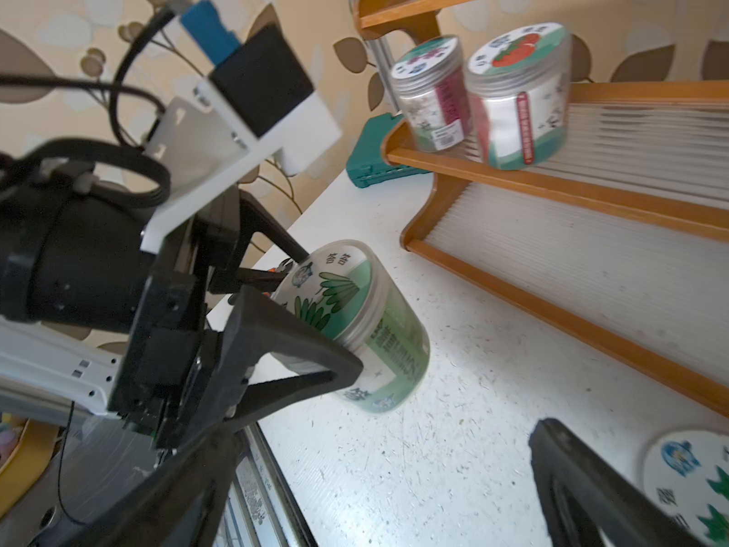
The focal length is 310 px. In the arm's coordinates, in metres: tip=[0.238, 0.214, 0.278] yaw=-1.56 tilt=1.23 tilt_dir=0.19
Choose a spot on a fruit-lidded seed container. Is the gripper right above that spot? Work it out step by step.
Fruit-lidded seed container: pixel (428, 71)
Where the gripper would land: (505, 519)
Offset right in the image ≈ 0.041 m (measured parallel to the ground, though from here the point appears left of the landing spot)
Offset up in the image ≈ 0.321 m
Image right, in the arm's axes = (cos(yaw), sin(yaw)) = (cos(-1.56), sin(-1.56)) = (0.011, -1.000)
Image up, in the arm's axes = (-sin(yaw), cos(yaw)) = (1.000, 0.011)
Move = offset right · image right + offset up · image up = 0.041 · (0.011, -1.000) + 0.321 · (1.000, 0.011) = (0.321, -0.037) m
Target = tip + move = (0.238, 0.214) + (0.321, -0.037) = (0.559, 0.177) m
Length of the move = √(0.321² + (-0.037)²) = 0.323 m
Lined up (within 0.02 m)? 0.323 ≥ 0.02, so no
